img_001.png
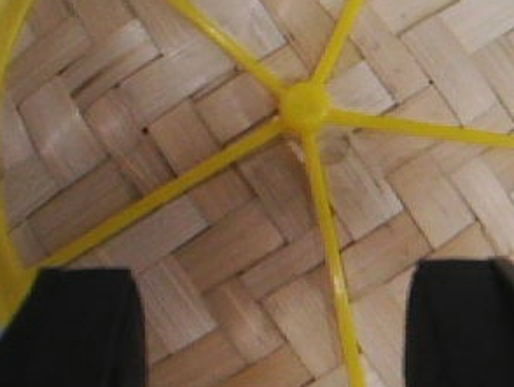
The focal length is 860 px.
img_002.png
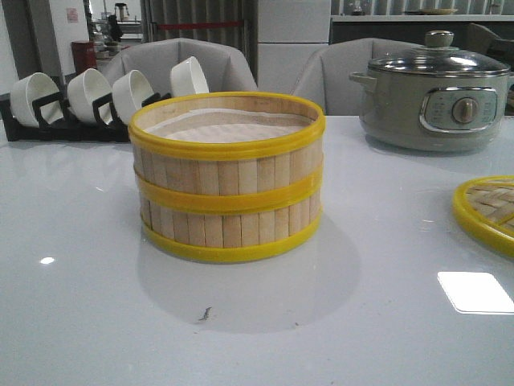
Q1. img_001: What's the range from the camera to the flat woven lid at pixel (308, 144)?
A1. 24.8 cm

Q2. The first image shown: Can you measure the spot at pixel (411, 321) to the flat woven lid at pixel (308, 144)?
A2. 13.6 cm

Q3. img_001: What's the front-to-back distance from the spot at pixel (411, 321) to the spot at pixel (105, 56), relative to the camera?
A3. 14.7 cm

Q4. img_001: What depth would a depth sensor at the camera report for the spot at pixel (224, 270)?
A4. 25.3 cm

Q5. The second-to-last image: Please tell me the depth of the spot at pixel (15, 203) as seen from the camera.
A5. 26.5 cm

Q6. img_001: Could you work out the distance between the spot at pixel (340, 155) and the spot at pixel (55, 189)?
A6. 8.6 cm

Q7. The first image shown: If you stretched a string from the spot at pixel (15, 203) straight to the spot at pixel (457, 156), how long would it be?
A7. 13.4 cm

